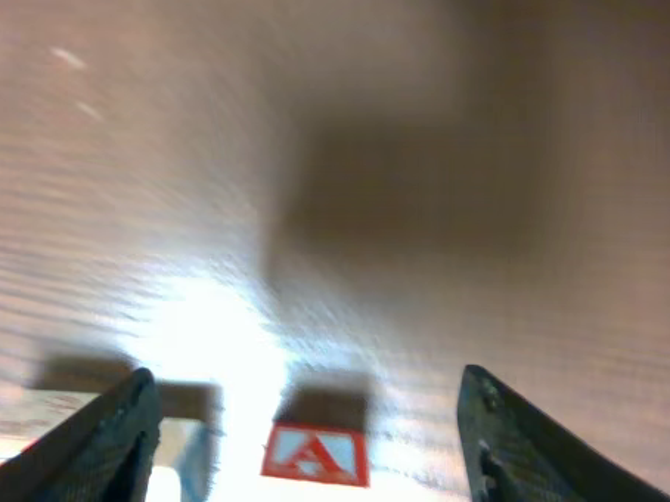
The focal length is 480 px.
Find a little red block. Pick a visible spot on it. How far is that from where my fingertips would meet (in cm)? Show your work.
Where the fingertips would meet: pixel (298, 410), depth ≈ 9.5 cm
Little red block: pixel (312, 452), depth ≈ 13.5 cm
Ahead = object depth − fingertip depth = 13.5 − 9.5 = 4.0 cm
Right of the fingertips ≈ 0.4 cm
Down from the fingertips ≈ 2.7 cm
Total distance = √(ahead² + right² + down²) = √(4.0² + 0.4² + 2.7²) = 4.8 cm
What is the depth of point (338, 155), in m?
0.143
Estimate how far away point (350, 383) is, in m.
0.147
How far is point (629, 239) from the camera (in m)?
0.138
